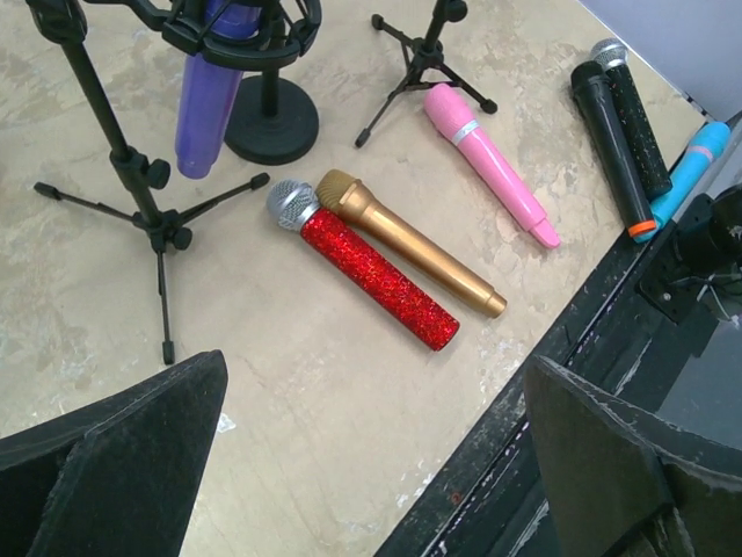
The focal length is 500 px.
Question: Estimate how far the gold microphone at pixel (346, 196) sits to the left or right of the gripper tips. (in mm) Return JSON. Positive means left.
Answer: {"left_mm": 46}

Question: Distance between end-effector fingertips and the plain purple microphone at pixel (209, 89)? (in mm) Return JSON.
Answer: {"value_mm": 236}

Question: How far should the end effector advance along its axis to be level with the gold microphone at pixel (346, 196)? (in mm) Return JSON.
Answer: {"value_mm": 320}

